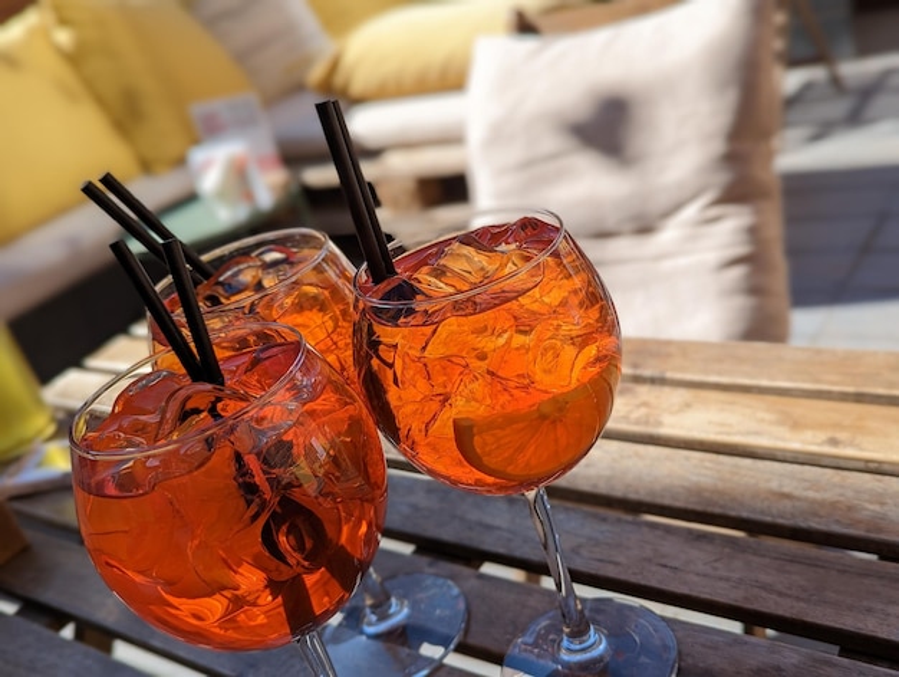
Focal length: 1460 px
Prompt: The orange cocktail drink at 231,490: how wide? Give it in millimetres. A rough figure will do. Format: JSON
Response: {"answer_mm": 108}

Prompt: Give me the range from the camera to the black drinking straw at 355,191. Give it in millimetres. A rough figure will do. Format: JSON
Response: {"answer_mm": 538}

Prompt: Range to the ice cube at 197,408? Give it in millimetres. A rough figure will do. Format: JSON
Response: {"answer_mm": 507}

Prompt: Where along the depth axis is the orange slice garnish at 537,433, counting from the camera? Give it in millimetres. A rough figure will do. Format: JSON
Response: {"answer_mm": 528}

